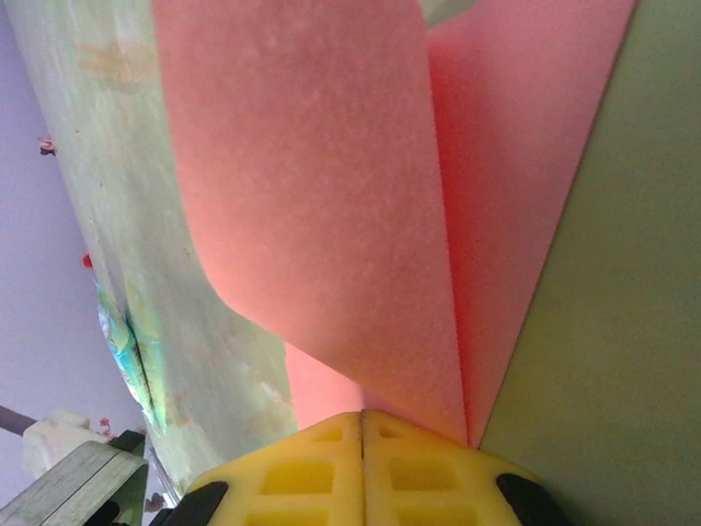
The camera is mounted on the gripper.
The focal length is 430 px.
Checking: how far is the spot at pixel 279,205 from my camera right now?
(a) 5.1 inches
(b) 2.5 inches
b
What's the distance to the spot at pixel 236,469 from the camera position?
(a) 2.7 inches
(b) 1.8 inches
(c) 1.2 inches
a
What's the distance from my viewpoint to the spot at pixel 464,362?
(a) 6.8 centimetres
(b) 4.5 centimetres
a
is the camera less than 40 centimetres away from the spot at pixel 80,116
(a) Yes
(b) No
a
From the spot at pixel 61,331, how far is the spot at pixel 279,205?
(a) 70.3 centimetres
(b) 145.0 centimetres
a
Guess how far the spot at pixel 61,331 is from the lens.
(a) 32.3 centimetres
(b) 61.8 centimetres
b
